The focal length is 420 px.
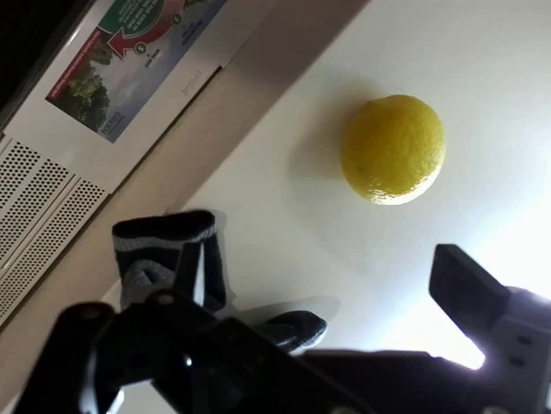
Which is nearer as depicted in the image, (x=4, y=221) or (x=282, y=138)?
(x=282, y=138)

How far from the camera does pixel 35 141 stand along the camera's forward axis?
0.398 m

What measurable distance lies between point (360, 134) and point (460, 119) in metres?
0.118

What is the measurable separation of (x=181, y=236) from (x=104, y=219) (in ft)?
0.647

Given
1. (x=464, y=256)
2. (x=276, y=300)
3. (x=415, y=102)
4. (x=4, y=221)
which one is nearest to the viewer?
(x=464, y=256)

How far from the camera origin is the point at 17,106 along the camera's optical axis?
37.9 cm

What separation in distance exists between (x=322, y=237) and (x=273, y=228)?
48 millimetres

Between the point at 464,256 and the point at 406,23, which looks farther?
the point at 406,23

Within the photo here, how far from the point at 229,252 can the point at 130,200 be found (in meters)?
0.140

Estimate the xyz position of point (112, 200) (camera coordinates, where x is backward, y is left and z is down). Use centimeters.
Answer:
(-46.3, 18.5, -0.7)

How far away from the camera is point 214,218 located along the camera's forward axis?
0.989 feet

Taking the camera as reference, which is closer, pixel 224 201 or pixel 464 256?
pixel 464 256

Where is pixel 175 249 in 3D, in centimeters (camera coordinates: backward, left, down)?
(-29.0, 7.0, 3.0)

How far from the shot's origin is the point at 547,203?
1.438 feet

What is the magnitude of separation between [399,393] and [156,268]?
233mm

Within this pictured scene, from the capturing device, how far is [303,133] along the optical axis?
0.298 metres

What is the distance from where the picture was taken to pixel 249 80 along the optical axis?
345mm

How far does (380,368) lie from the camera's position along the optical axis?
0.307 feet

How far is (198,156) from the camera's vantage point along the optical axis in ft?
1.094

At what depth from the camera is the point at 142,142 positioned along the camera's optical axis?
1.432 feet

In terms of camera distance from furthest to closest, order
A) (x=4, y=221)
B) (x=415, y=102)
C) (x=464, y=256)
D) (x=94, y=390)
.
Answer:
(x=4, y=221)
(x=415, y=102)
(x=464, y=256)
(x=94, y=390)

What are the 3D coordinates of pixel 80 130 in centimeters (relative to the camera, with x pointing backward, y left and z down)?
(-40.8, 19.6, -7.7)

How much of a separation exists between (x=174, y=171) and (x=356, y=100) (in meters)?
0.162
